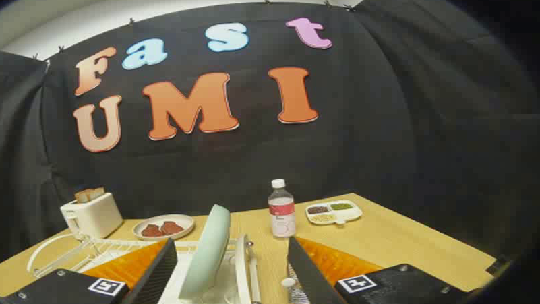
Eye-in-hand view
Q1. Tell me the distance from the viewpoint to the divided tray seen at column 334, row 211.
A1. 578mm

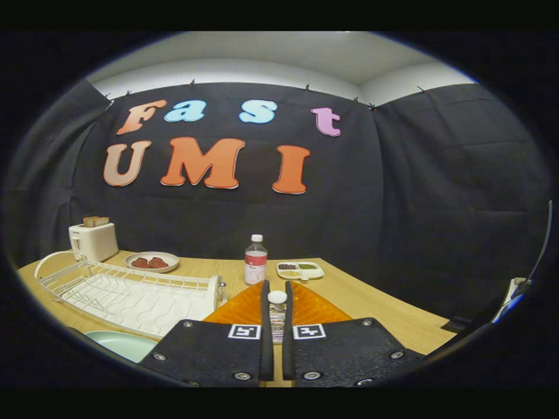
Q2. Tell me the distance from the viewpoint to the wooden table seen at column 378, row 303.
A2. 368mm

